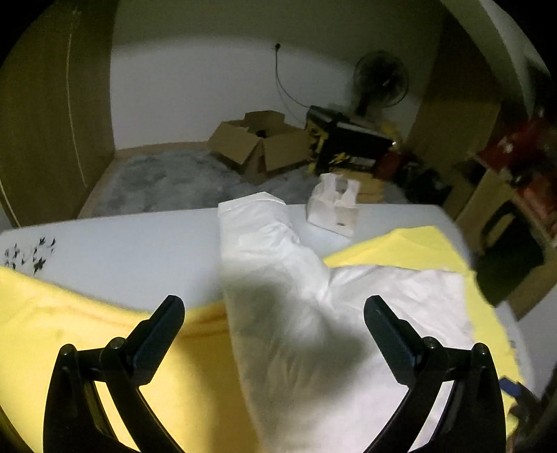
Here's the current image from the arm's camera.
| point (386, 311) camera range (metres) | 0.09 |
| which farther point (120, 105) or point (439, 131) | point (439, 131) |
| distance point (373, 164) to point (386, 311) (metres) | 1.60 |
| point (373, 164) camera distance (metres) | 1.43 |
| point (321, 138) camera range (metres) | 1.28 |
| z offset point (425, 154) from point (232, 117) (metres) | 0.31 |
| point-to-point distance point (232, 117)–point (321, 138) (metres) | 0.61 |
